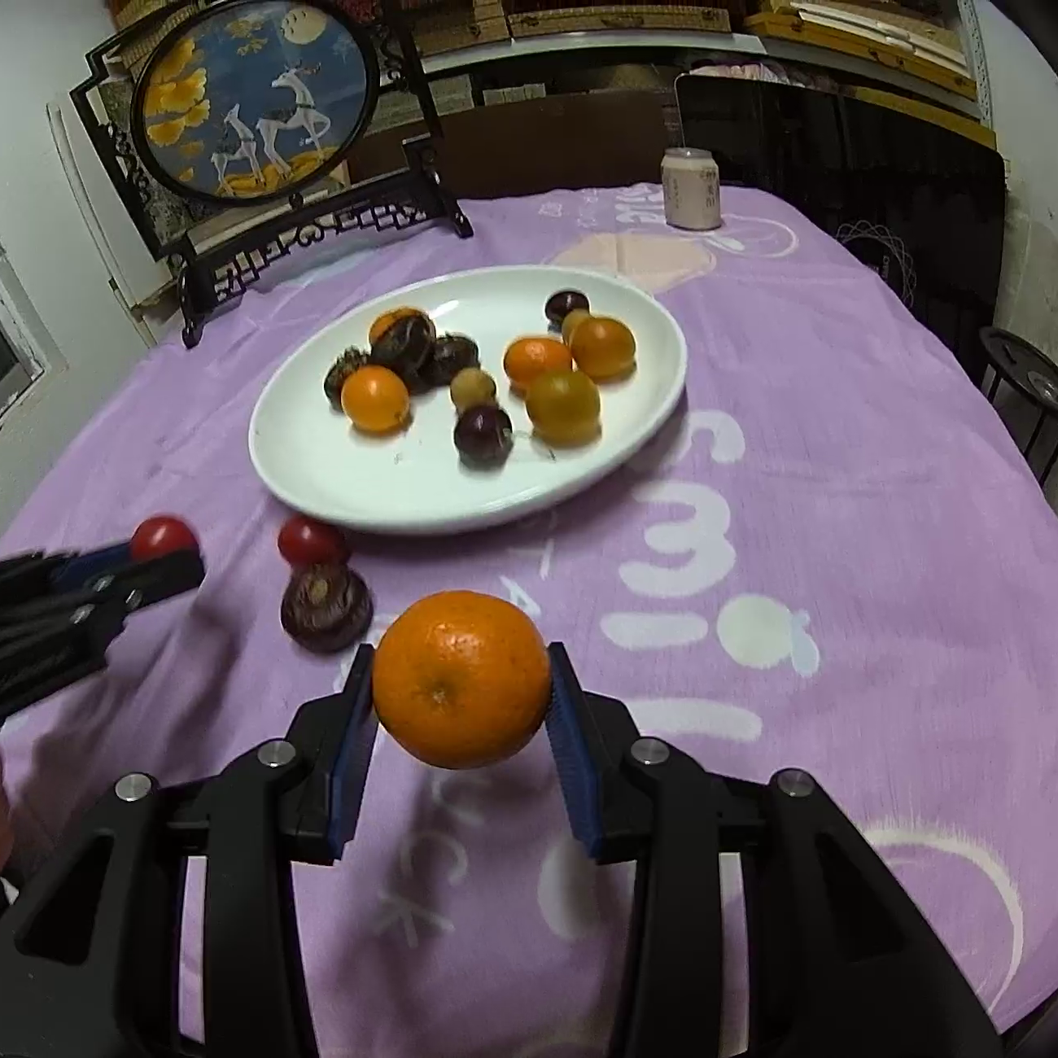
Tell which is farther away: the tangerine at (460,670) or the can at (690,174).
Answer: can
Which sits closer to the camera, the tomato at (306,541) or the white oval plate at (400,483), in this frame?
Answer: tomato
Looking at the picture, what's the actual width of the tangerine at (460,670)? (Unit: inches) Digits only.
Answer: 1.5
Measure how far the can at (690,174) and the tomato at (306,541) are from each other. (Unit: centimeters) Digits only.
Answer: 51.0
